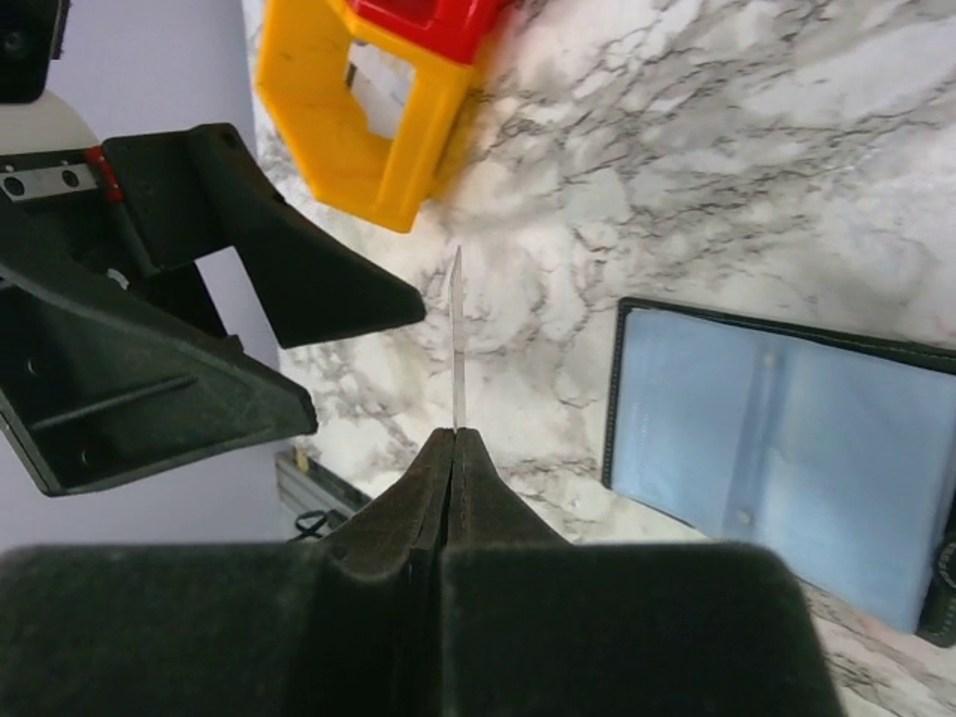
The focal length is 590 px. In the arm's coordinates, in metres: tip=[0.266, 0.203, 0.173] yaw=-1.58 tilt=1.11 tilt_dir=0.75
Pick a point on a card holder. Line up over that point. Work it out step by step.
Card holder: at (749, 407)
Going straight down, the gripper lands at: (771, 369)
Gap right in the picture ≈ -0.008 m
Gap up in the picture ≈ -0.017 m
Picture right, in the arm's axes = (cos(yaw), sin(yaw)) = (cos(-1.58), sin(-1.58)) = (-0.009, -1.000)
Picture up, in the arm's axes = (-sin(yaw), cos(yaw)) = (1.000, -0.009)
Move = gap right * picture right + gap up * picture up = -0.008 * (-0.009, -1.000) + (-0.017) * (1.000, -0.009) = (-0.017, 0.008) m
Goal = tip + move = (0.266, 0.203) + (-0.017, 0.008) = (0.249, 0.211) m
Length of the move = sqrt((-0.017)^2 + 0.008^2) = 0.019 m
Lined up already (within 0.02 m)? 0.019 < 0.02, so yes
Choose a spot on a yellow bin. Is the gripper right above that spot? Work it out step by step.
Yellow bin: at (377, 178)
Going straight down, the gripper lands at: (771, 369)
Gap right in the picture ≈ -0.273 m
Gap up in the picture ≈ 0.104 m
Picture right, in the arm's axes = (cos(yaw), sin(yaw)) = (cos(-1.58), sin(-1.58)) = (-0.009, -1.000)
Picture up, in the arm's axes = (-sin(yaw), cos(yaw)) = (1.000, -0.009)
Move = gap right * picture right + gap up * picture up = -0.273 * (-0.009, -1.000) + 0.104 * (1.000, -0.009) = (0.106, 0.272) m
Goal = tip + move = (0.266, 0.203) + (0.106, 0.272) = (0.372, 0.475) m
Length of the move = sqrt(0.106^2 + 0.272^2) = 0.292 m
Lined up (within 0.02 m)? 0.292 >= 0.02, so no
